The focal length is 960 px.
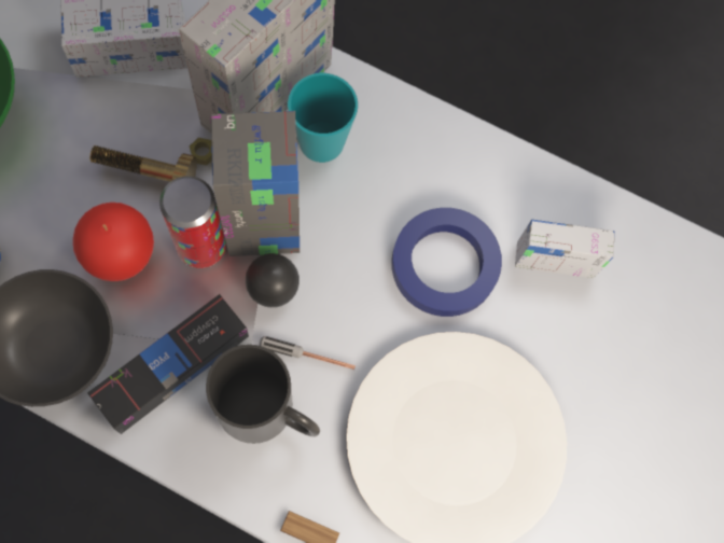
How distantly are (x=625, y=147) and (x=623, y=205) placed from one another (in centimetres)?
104.2

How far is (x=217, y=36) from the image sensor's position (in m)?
0.888

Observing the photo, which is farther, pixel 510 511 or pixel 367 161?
pixel 367 161

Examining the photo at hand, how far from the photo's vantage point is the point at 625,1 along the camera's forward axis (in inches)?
85.69

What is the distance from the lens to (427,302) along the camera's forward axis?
1.008 metres

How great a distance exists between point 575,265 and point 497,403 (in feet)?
0.547

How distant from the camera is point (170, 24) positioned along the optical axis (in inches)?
40.82

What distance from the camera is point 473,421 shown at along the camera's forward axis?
99.3 centimetres

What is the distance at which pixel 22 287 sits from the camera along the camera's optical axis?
0.981 m

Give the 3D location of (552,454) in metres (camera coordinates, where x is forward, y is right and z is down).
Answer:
(0.975, 0.191, 0.183)

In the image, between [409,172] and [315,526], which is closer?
[315,526]

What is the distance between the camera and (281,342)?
99.8 centimetres

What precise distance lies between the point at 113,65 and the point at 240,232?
270 millimetres

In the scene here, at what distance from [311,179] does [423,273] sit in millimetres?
162

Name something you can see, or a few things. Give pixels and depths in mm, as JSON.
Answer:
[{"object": "can", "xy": [193, 221], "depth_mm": 903}, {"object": "box", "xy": [565, 249], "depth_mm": 982}, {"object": "block", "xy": [307, 529], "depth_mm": 945}]

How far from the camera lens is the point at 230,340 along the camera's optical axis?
0.969 m

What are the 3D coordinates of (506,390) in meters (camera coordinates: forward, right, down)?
(1.000, 0.149, 0.123)

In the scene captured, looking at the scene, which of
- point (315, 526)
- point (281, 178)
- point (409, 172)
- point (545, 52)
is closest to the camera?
point (281, 178)
